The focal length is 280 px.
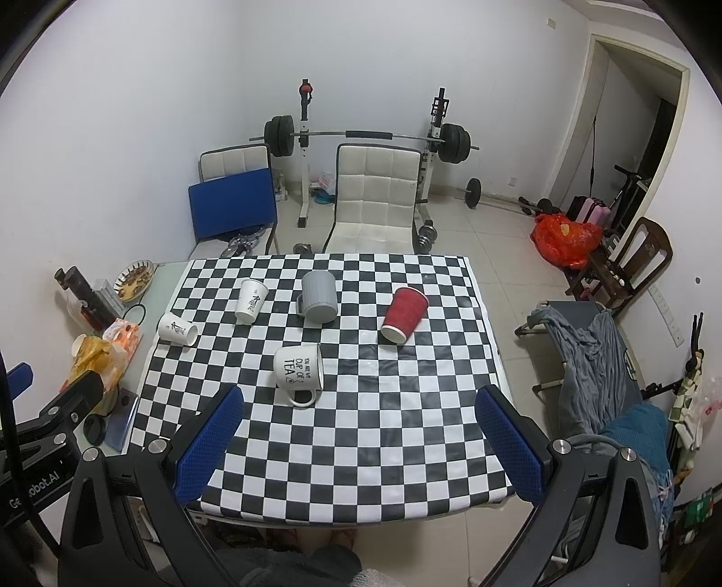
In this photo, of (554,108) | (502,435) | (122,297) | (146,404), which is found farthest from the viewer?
(554,108)

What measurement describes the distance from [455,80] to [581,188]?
6.529 feet

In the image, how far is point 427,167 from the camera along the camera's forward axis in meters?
2.058

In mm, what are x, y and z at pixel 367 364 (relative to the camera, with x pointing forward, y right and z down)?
(622, 18, 131)

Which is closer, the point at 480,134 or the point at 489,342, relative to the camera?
the point at 489,342

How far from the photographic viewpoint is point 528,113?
1.786 m

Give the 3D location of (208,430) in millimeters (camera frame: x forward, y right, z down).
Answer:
(81, -53, 44)

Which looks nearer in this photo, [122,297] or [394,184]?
[122,297]

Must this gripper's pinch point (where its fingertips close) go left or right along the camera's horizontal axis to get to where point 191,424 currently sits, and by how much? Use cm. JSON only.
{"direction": "left", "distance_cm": 6.0}

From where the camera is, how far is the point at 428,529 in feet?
2.980

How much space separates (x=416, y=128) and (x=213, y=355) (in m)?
2.318

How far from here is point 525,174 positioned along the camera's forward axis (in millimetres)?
2331

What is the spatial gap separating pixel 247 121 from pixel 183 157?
42.57 inches

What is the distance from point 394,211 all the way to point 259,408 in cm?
117.2

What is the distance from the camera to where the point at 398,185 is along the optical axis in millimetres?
1285

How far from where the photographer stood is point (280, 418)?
0.532 meters

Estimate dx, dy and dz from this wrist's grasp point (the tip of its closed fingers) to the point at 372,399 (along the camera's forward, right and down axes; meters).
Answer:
(0.442, 0.027, 0.162)

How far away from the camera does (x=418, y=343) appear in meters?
0.663

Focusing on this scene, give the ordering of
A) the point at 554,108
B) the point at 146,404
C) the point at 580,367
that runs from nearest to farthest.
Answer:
1. the point at 146,404
2. the point at 580,367
3. the point at 554,108

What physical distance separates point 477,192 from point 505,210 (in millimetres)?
483

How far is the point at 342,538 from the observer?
840 millimetres

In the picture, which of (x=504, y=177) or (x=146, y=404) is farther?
(x=504, y=177)

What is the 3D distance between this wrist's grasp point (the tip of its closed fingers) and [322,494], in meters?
0.453

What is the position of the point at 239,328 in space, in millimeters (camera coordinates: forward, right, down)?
(659, -304, 55)

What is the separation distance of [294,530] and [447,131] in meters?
2.585

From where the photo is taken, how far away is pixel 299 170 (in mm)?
2315

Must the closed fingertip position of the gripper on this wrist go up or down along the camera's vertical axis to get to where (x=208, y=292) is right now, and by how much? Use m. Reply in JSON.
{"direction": "up", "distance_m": 0.077}
